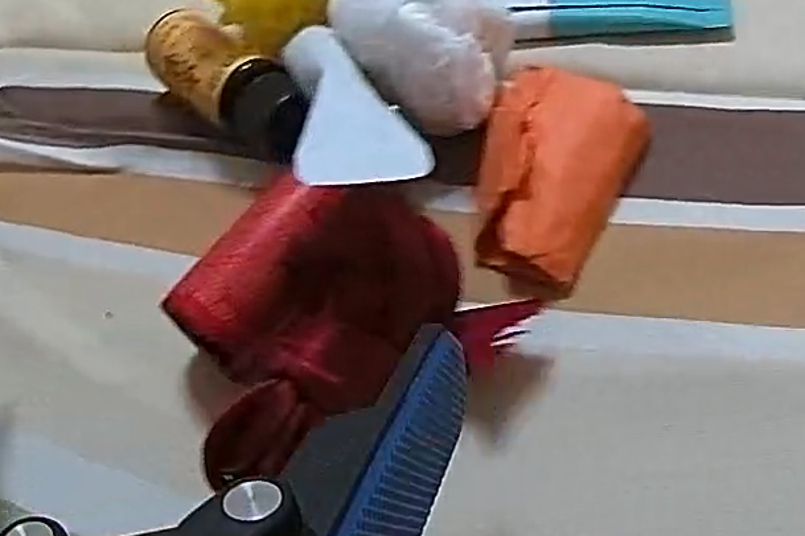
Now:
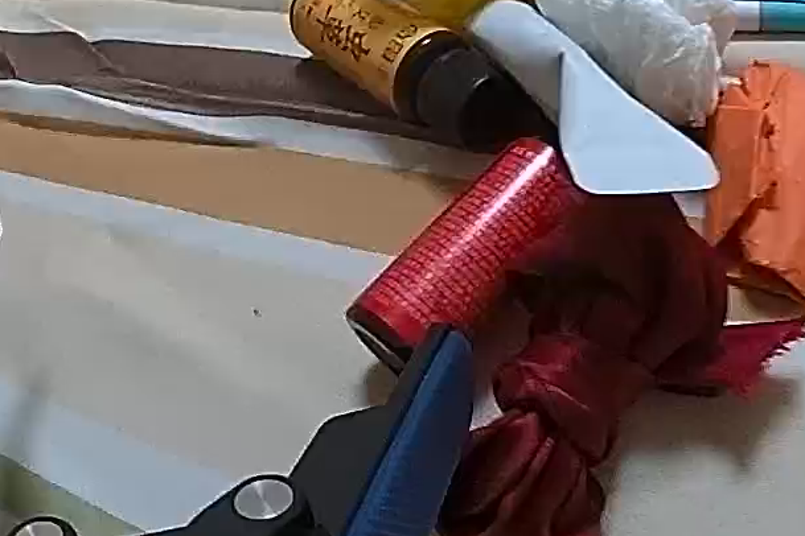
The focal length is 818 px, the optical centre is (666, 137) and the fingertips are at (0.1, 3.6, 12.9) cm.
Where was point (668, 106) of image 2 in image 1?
[437, 111]
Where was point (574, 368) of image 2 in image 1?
[329, 346]
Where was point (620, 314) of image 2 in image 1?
[365, 297]
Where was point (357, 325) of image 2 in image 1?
[169, 317]
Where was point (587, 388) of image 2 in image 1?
[340, 363]
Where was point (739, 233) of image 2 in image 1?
[496, 223]
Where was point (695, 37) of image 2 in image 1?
[459, 46]
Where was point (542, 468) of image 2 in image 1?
[297, 428]
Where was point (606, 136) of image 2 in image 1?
[336, 138]
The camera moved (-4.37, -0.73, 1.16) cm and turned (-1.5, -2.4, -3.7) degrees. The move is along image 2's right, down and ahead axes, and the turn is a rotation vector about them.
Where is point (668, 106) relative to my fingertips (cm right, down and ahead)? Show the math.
Same point in image 1: (437, 111)
Lens distortion: small
Without the rotation = (437, 111) rotated by (1.5, 2.4, 3.7) degrees = (476, 76)
Shift in x = 476 - 668 = -192 px
Pixels from centre = 476 - 666 = -190 px
Depth = (focal length × move right - pixels from centre × move ahead) / shift = (818 × (-4.37) - (-190) × 1.16) / (-192) = (-3574.66 - (-220.4)) / (-192) = -3354.26 / (-192) = 17.5 cm
Right of the camera = (x - centre x) × depth / focal length = (668 - 666) × 17.5 / 818 = 0.0 cm
Down from the camera = (y - centre y) × depth / focal length = (106 - 137) × 17.5 / 818 = -0.7 cm
Offset = (right, down, depth) - fingertips = (0.0, -0.7, 17.5) - (0.1, 3.6, 12.9) = (-0.1, -4.3, 4.6) cm
Between the fingers? no
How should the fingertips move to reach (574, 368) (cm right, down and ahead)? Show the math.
Same point in image 1: (329, 346)
Lens distortion: too large to triangulate
Depth ≈ 13.0 cm
Right of the camera = (x - centre x) × depth / focal length = (574 - 666) × 13.0 / 818 = -1.5 cm
Down from the camera = (y - centre y) × depth / focal length = (368 - 137) × 13.0 / 818 = 3.7 cm
Offset = (right, down, depth) - fingertips = (-1.5, 3.7, 13.0) - (0.1, 3.6, 12.9) = (-1.6, 0.1, 0.1) cm
Between the fingers? yes
